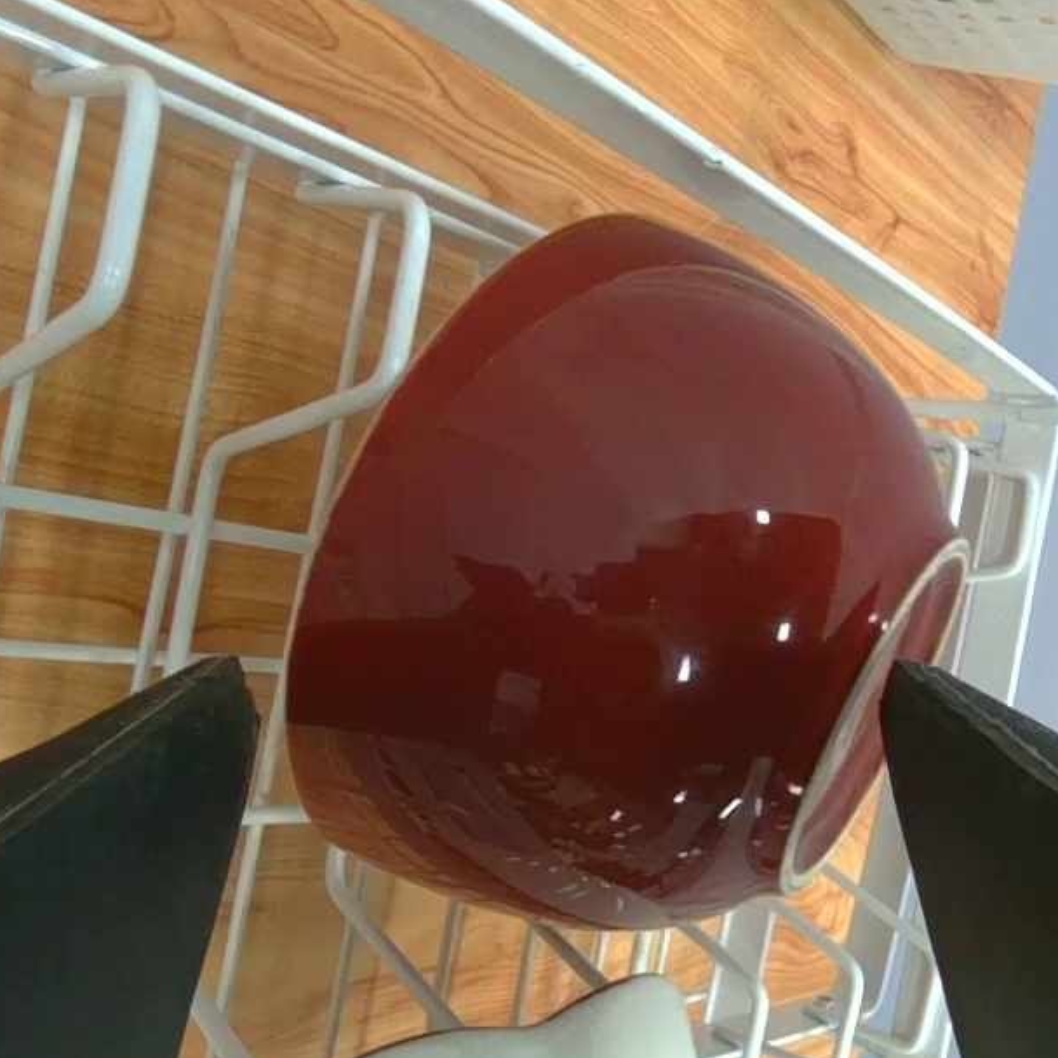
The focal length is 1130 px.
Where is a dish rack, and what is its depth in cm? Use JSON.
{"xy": [145, 103], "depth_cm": 11.6}
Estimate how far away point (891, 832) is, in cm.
30.5
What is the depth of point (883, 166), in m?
0.403
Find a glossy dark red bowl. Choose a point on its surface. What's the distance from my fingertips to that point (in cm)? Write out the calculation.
Where the fingertips would meet: pixel (570, 692), depth: about 14.9 cm
Glossy dark red bowl: pixel (639, 552), depth: about 13.8 cm
Forward = object depth - fingertip depth = 13.8 - 14.9 = -1.1 cm
Right of the fingertips: about 0.8 cm
Down from the fingertips: about -1.8 cm
Total distance = sqrt(forward^2 + right^2 + down^2) = sqrt((-1.1)^2 + 0.8^2 + (-1.8)^2) = 2.3 cm
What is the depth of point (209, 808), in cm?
13.3
